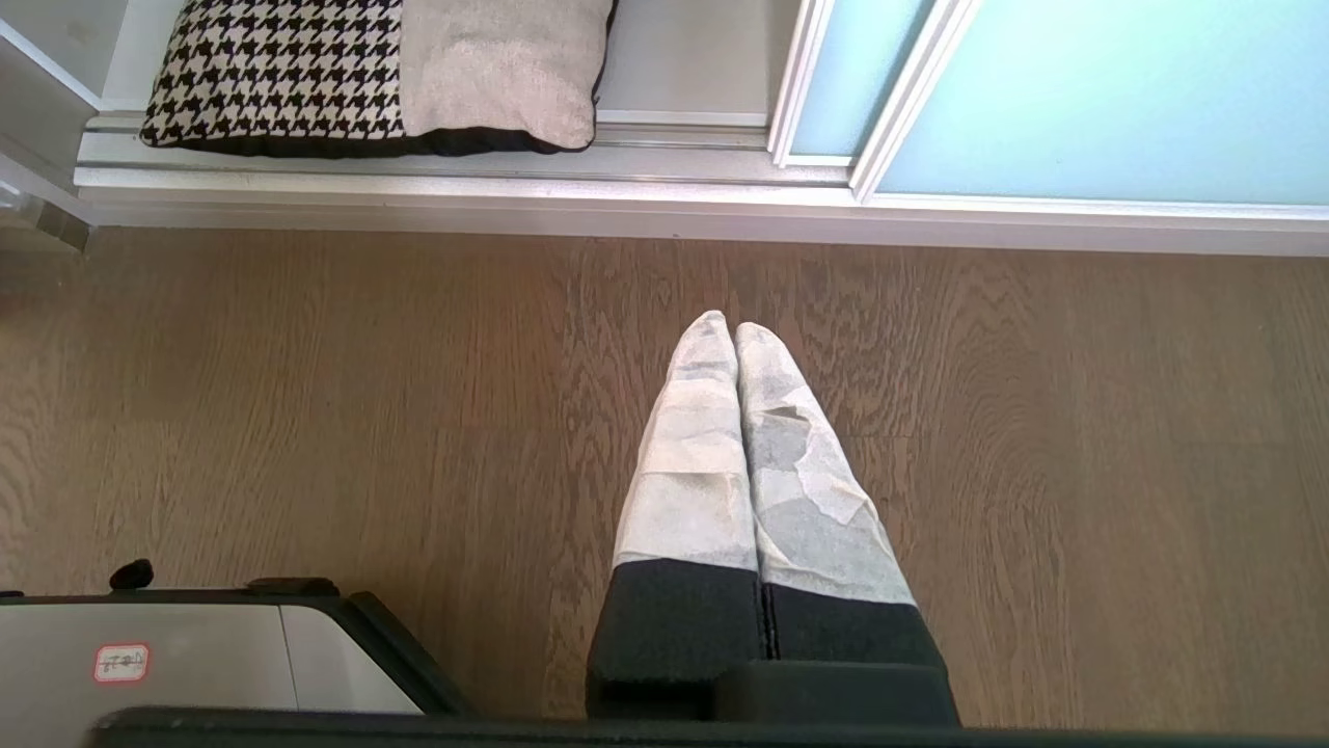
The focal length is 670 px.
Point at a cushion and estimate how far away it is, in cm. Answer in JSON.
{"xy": [375, 72], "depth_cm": 62.3}
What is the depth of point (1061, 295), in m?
0.785
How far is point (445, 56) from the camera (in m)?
0.603
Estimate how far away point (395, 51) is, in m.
0.618
